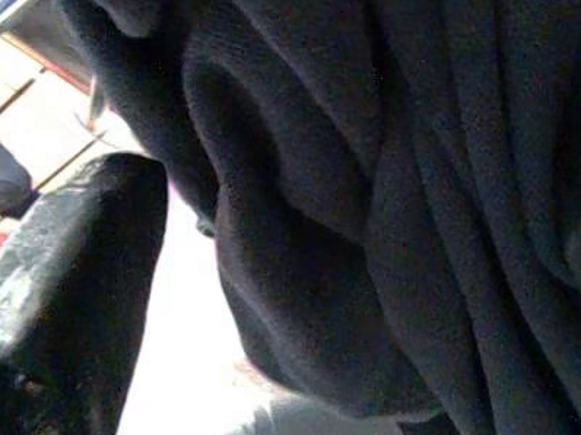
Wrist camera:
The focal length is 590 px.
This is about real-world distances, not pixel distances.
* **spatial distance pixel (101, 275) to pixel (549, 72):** 2.4in.
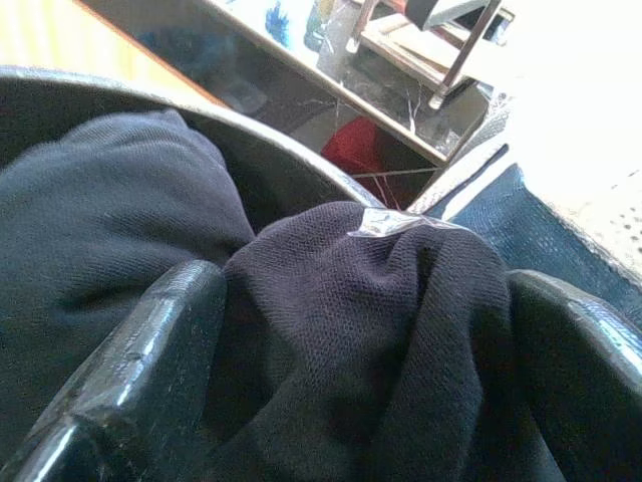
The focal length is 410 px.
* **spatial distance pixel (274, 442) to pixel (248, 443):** 0.3in.
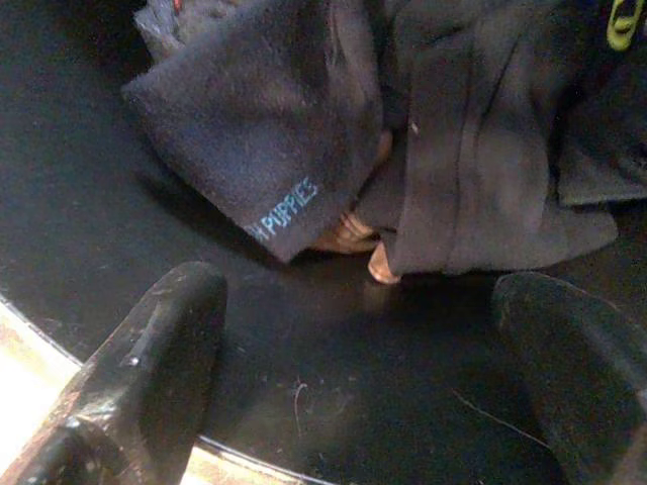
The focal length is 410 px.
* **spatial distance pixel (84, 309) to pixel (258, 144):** 2.6in.
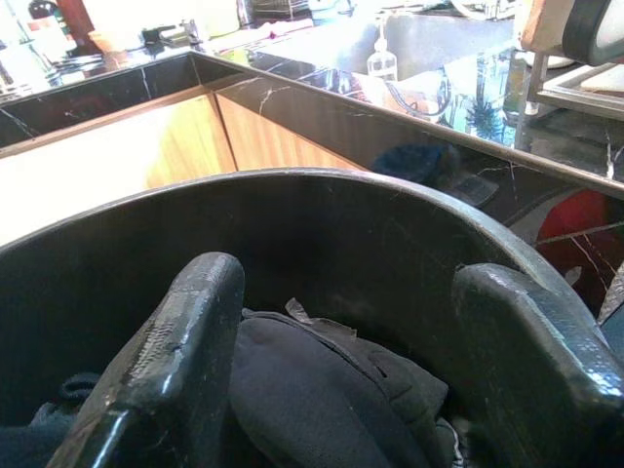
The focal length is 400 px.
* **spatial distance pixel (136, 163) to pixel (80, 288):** 33.1in.
